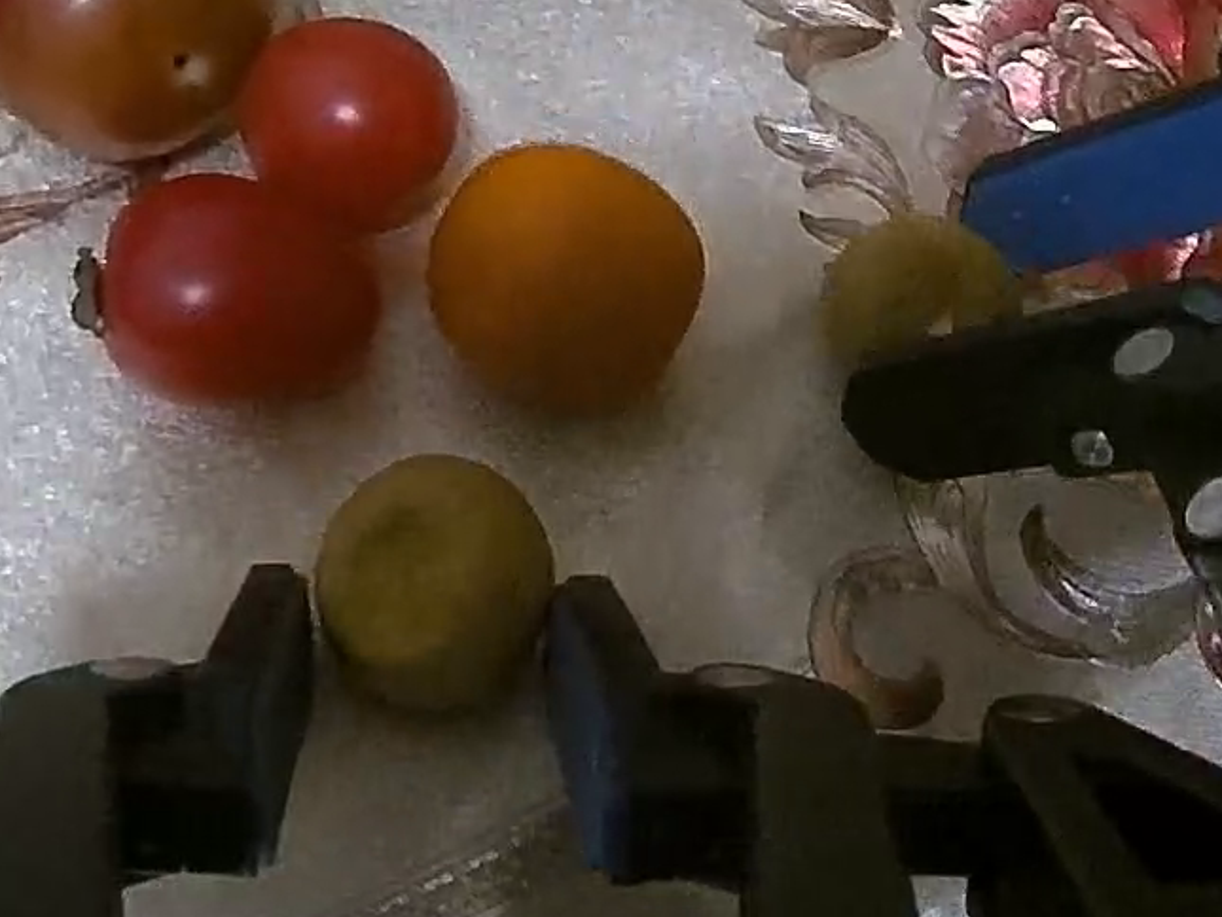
Operator: Do you think the small red tomato located at column 347, row 112 is too wide for the gripper fingers if they open to 1 cm?
Robot: Yes
Operator: Which way should someone move the small red tomato located at column 347, row 112 so it appears centred left-to-right in the photo, with the camera unchanged?
Robot: right
